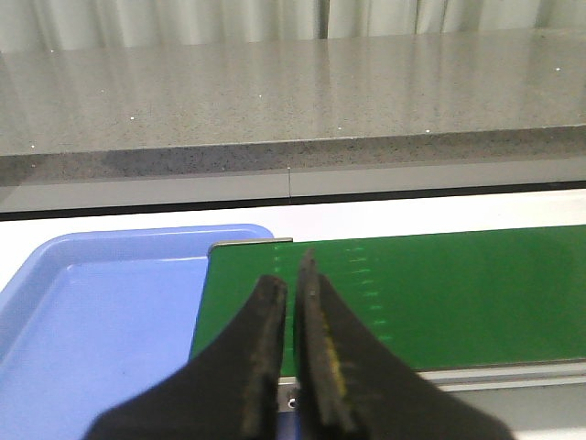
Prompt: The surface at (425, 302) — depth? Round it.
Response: 14 inches

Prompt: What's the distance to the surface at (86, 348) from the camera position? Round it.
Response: 16 inches

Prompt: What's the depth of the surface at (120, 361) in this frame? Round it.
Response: 16 inches

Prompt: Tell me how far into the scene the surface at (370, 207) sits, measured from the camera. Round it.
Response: 24 inches

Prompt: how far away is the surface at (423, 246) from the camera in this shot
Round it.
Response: 16 inches

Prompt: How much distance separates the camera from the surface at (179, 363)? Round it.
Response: 15 inches

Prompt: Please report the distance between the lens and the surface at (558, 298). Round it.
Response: 14 inches

